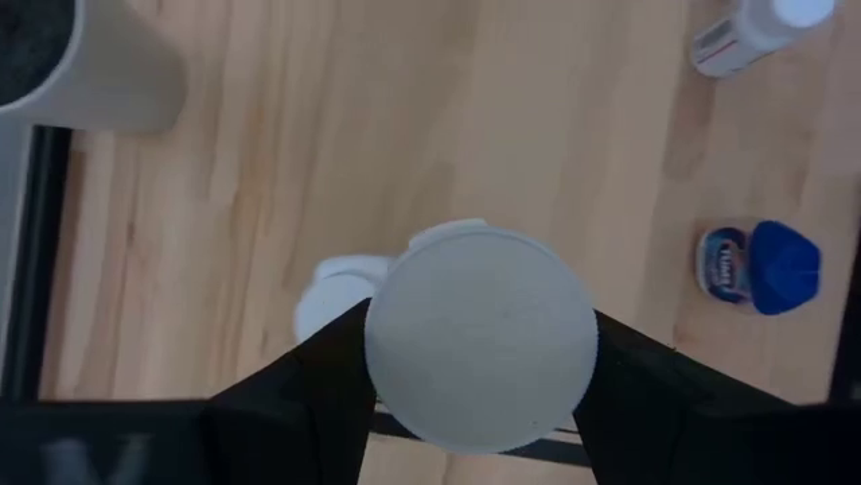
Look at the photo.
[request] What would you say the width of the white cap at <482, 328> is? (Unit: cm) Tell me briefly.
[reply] Somewhere near 4.4 cm.
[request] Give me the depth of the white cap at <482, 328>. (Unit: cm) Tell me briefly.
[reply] Around 8.0 cm.
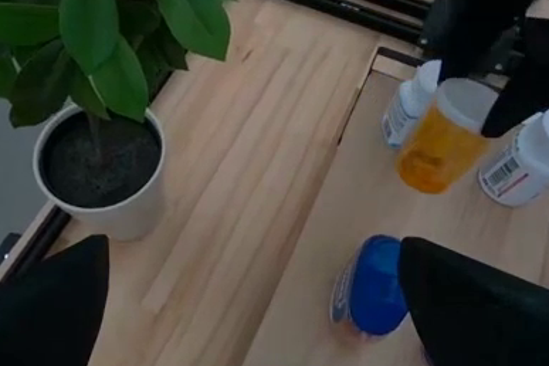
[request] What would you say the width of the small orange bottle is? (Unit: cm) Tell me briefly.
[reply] Somewhere near 4.0 cm.
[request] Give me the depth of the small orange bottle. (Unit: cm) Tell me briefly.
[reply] Around 28.0 cm.
